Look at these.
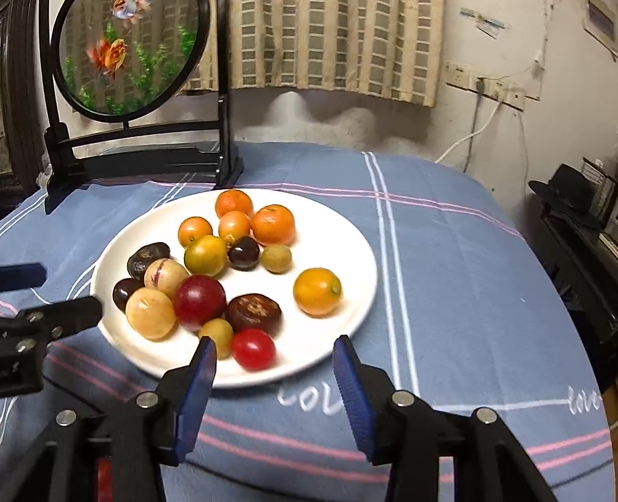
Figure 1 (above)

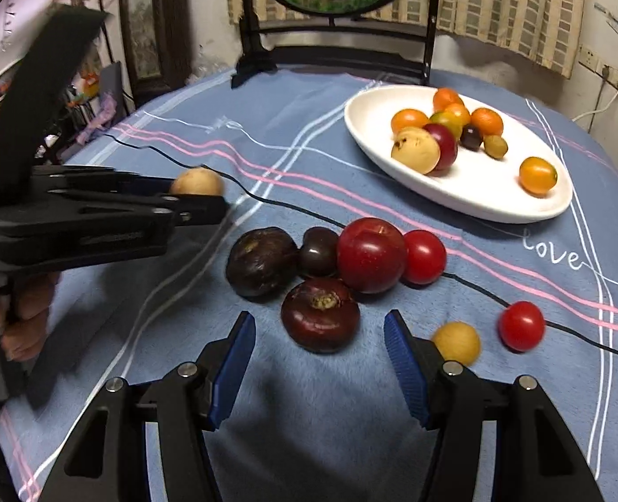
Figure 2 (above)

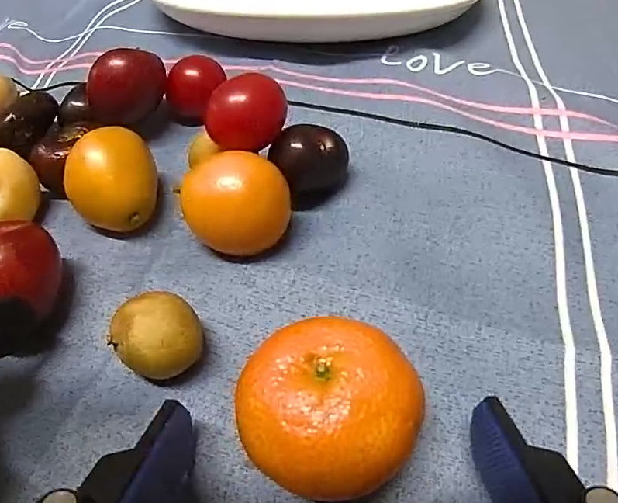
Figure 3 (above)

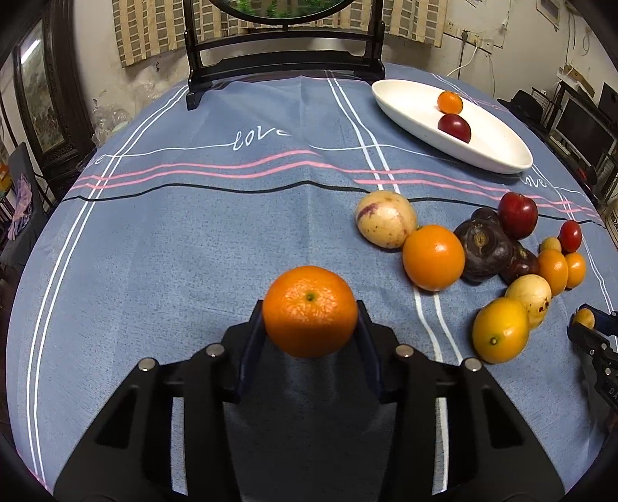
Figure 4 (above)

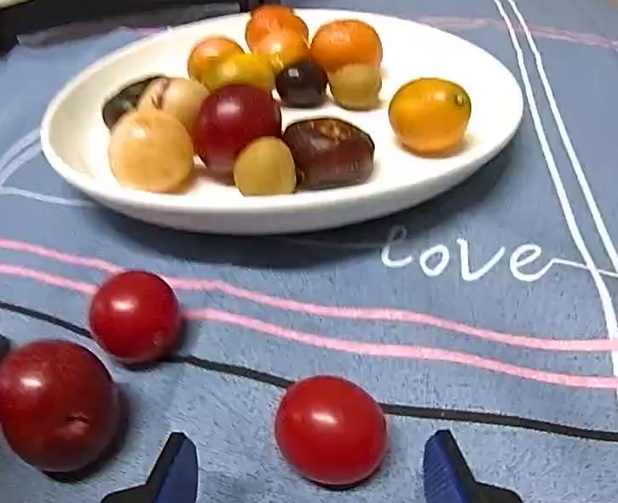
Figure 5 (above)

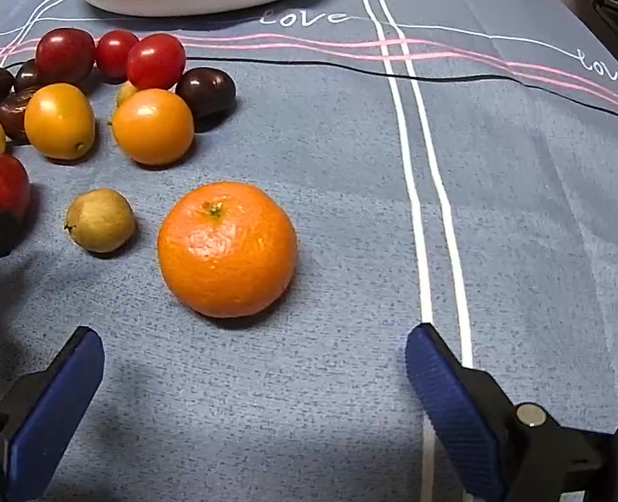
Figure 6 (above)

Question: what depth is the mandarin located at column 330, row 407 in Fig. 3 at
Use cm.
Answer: About 9.6 centimeters.

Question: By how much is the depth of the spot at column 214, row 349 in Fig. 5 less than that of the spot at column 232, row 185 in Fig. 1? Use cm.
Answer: 24.5 centimeters.

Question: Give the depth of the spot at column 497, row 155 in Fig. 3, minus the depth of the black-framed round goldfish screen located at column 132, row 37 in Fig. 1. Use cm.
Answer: -9.4 centimeters.

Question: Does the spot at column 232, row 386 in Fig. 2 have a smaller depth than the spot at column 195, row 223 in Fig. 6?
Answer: Yep.

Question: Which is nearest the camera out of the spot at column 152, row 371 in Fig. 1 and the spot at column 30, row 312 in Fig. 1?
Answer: The spot at column 30, row 312 in Fig. 1.

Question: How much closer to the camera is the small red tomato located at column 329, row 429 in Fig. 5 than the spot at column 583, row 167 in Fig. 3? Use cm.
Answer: 6.3 centimeters.

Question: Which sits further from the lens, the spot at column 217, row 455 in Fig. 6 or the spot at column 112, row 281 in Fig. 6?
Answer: The spot at column 112, row 281 in Fig. 6.

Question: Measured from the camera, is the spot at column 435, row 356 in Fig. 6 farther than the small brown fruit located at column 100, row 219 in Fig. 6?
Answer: Nope.

